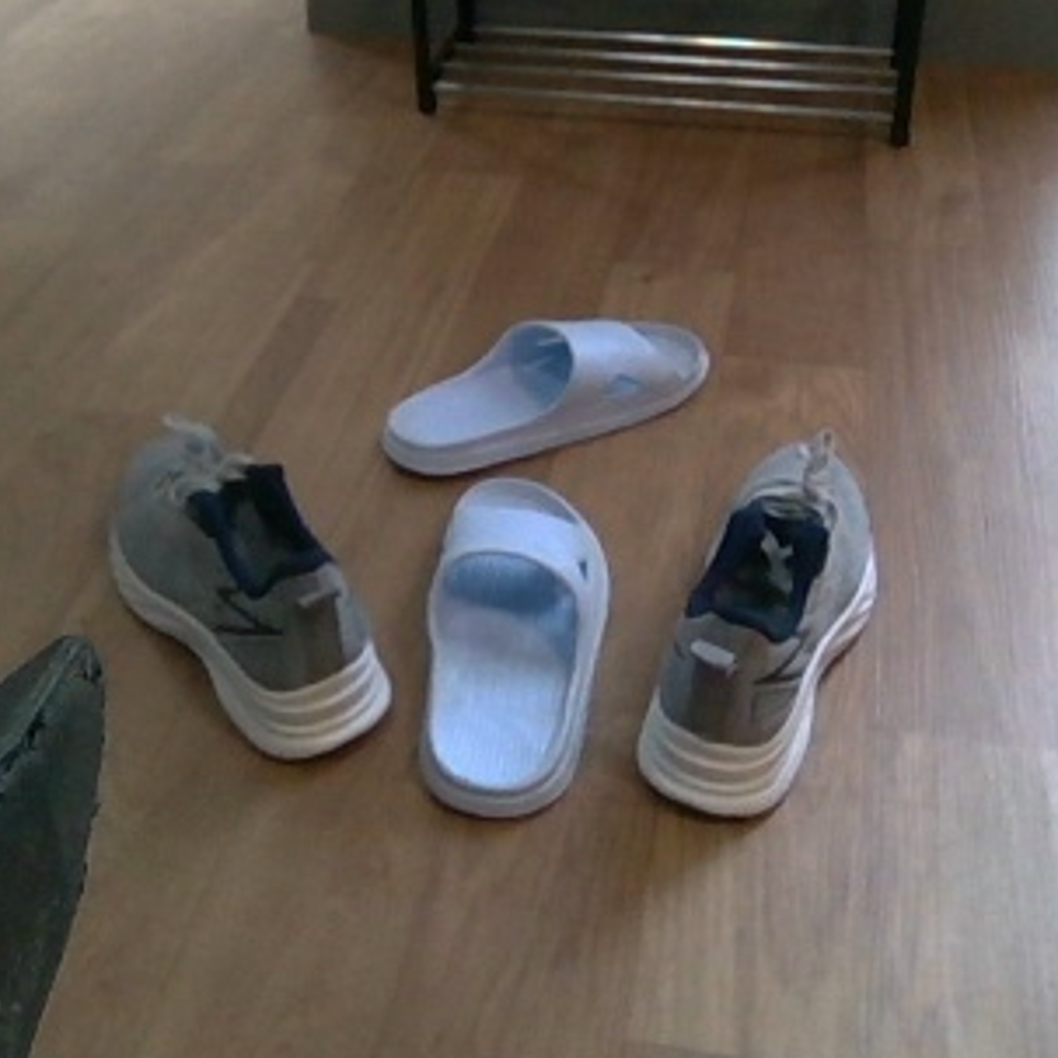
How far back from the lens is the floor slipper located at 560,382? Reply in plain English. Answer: From where the picture was taken, the floor slipper located at 560,382 is about 3.2 feet away.
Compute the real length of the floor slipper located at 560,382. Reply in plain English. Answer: At its longest, the floor slipper located at 560,382 measures roughly 0.8 feet.
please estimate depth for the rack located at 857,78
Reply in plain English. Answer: The camera is separated from the rack located at 857,78 by 5.1 feet.
